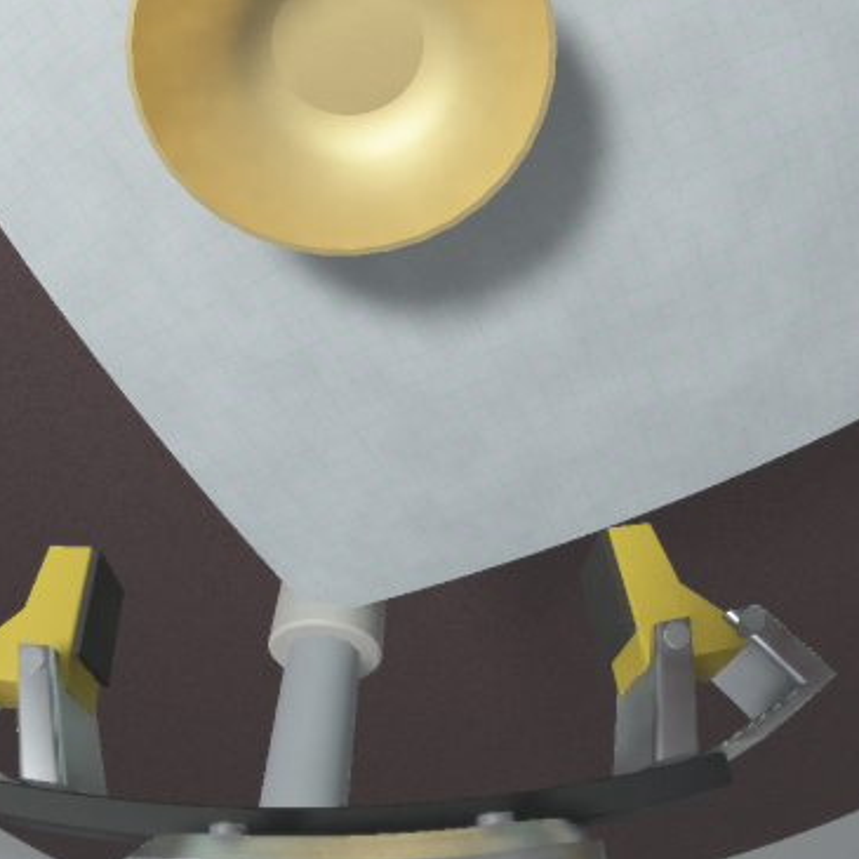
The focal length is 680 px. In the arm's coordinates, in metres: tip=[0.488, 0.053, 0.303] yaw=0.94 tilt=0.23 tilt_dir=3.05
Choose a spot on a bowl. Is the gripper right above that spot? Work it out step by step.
Bowl: at (340, 45)
Where the gripper would land: (394, 202)
Gap right in the image ≈ -0.025 m
Gap up in the image ≈ 0.068 m
Image right, in the arm's axes = (cos(yaw), sin(yaw)) = (cos(0.94), sin(0.94)) = (0.590, 0.808)
Image up, in the arm's axes = (-sin(yaw), cos(yaw)) = (-0.808, 0.590)
Move = gap right * image right + gap up * image up = -0.025 * (0.590, 0.808) + 0.068 * (-0.808, 0.590) = (-0.070, 0.020) m
Goal = tip + move = (0.488, 0.053) + (-0.070, 0.020) = (0.418, 0.073) m
Distance to move = sqrt((-0.070)^2 + 0.020^2) = 0.073 m
Lined up (within 0.02 m)? 0.073 >= 0.02, so no
